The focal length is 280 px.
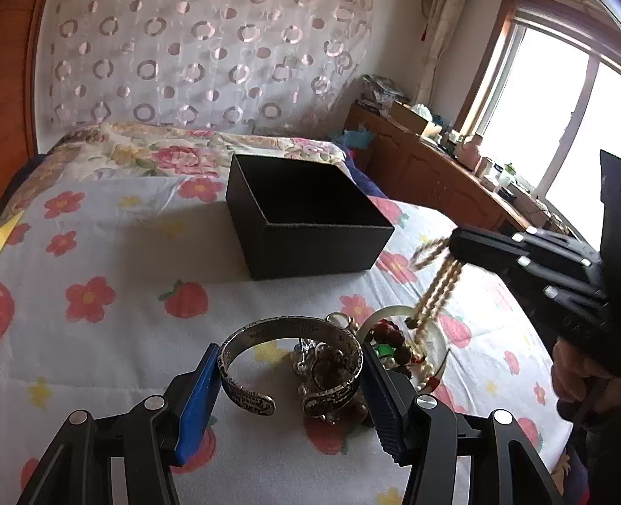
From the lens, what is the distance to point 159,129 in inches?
41.98

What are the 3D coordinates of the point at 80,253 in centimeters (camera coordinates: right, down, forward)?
(-19.8, -0.5, 17.8)

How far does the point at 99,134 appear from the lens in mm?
809

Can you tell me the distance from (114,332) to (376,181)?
1.96m

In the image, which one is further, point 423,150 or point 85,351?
point 423,150

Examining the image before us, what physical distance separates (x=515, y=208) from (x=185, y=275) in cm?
170.7

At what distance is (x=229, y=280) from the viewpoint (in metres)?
0.21

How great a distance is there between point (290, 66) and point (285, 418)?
212.4 centimetres

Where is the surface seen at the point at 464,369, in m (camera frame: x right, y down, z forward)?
(0.153, 0.108, 0.221)

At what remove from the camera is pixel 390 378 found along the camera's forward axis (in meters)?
0.09

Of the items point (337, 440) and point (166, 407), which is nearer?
point (166, 407)

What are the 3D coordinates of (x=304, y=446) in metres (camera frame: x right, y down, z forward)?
(-0.002, 0.114, 0.134)

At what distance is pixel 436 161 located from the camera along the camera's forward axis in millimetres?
1464

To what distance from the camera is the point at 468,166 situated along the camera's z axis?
4.922 ft

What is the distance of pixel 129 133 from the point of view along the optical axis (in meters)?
0.93

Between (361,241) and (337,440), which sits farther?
(361,241)

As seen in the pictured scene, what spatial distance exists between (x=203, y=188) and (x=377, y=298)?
230mm

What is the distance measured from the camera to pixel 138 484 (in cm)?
3.4

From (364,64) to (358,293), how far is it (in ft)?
7.45

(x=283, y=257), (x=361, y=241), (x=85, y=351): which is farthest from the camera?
(x=361, y=241)

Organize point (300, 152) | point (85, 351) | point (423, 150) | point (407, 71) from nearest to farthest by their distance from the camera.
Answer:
point (85, 351), point (300, 152), point (423, 150), point (407, 71)

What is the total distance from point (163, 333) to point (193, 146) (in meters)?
1.08

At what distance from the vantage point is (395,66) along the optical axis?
75.20 inches
